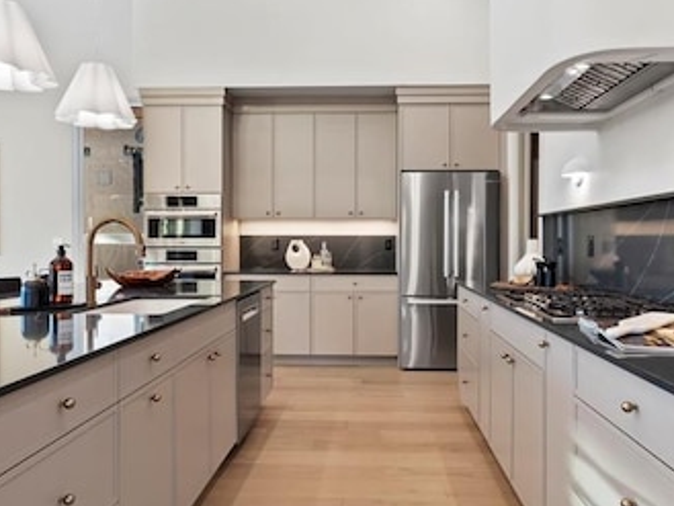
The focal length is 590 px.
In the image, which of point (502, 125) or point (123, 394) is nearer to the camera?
point (123, 394)

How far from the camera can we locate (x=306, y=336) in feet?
18.0

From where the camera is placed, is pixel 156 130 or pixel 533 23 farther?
pixel 156 130

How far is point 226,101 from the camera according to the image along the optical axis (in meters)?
5.56

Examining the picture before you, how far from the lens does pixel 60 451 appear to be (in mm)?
1401

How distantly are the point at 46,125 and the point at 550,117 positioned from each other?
17.6ft

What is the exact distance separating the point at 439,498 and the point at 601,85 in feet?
6.28

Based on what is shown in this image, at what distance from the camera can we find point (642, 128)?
2.52m

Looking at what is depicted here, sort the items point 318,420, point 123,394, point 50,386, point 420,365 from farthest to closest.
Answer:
point 420,365
point 318,420
point 123,394
point 50,386

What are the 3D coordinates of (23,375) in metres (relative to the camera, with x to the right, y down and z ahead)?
(-0.65, 0.26, 1.25)

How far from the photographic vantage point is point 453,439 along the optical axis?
3492 mm

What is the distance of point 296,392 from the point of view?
456 cm

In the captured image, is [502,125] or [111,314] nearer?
[111,314]

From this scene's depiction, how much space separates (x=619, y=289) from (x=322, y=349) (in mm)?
3102

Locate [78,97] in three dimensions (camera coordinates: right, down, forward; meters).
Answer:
(-1.43, -0.87, 3.27)

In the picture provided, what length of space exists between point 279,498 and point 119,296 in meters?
1.25

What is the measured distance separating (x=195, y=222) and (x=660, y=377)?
15.4 ft

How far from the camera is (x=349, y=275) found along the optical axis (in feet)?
17.9

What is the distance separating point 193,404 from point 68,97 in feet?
6.39

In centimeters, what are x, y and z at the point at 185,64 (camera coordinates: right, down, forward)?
(-141, -176, 545)

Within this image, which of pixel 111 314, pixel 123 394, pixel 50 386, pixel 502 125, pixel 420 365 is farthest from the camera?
pixel 420 365

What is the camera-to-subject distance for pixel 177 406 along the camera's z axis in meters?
2.20

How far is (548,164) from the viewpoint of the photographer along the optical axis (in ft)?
12.9
